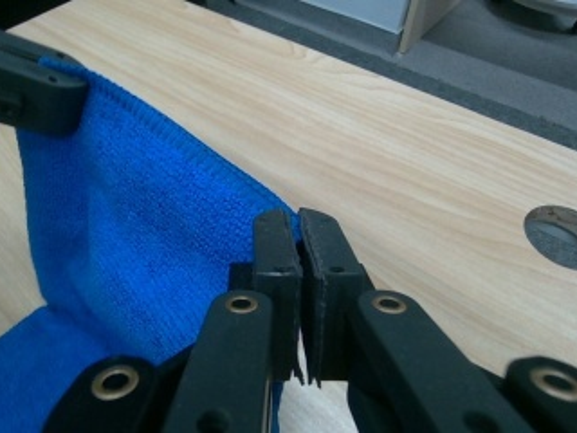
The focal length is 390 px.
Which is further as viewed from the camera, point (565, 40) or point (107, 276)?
point (565, 40)

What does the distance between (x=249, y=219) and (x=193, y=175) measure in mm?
20

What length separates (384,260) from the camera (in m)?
0.246

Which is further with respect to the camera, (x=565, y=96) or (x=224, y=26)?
(x=565, y=96)

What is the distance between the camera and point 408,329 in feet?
0.208

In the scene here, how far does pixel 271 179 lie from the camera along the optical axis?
28.4cm

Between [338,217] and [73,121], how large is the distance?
0.174m

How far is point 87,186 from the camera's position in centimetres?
14.2

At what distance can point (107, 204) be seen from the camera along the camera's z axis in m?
0.135

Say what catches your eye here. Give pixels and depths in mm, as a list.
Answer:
- towel [137,244]: 122 mm

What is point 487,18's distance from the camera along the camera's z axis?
1565mm

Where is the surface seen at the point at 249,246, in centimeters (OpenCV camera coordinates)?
(-1.0, 0.7, 9.8)

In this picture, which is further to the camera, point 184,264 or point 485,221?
point 485,221

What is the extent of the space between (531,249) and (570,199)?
0.057 m

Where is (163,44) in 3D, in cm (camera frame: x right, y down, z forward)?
(-12.9, -17.7, 39.2)

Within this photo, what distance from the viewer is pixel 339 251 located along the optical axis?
82 millimetres

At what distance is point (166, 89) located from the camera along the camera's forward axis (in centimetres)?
34.7
